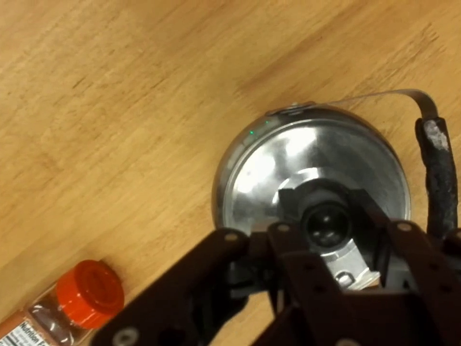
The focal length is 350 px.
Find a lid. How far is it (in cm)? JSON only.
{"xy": [88, 287], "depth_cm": 21.9}
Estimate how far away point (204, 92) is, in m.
0.237
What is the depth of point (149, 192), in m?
0.245
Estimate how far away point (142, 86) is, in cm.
23.6
